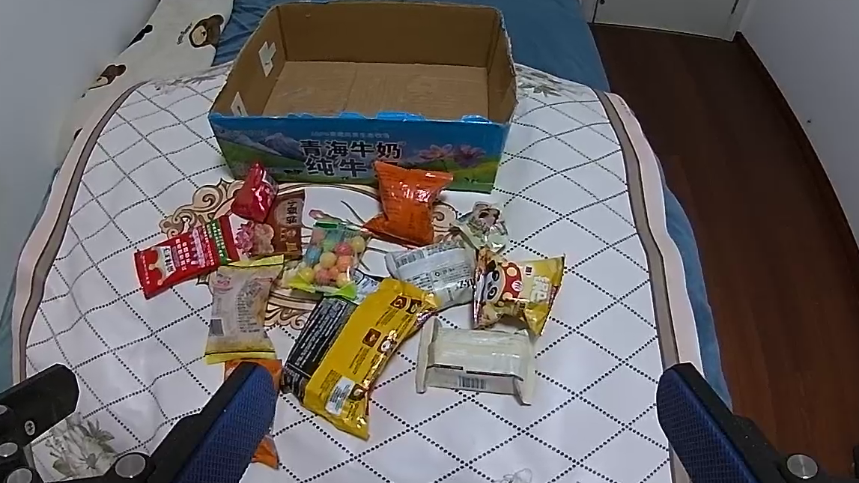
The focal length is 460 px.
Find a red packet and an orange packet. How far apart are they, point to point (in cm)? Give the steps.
Red packet: pixel (199, 250), depth ≈ 47.1 cm
Orange packet: pixel (407, 189), depth ≈ 50.1 cm
Offset in the image plane ≈ 25.4 cm
Depth offset = 50.1 − 47.1 = 3.0 cm
Straight-line distance = √(offset in the image plane² + depth offset²) = √(25.4² + 3.0²) = 25.6 cm
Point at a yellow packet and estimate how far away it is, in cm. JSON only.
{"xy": [345, 345], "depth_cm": 43.9}
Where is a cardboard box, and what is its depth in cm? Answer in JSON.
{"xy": [332, 88], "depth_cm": 62.9}
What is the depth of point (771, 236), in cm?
141.1
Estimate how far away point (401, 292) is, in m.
0.48
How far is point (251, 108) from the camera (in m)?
0.55
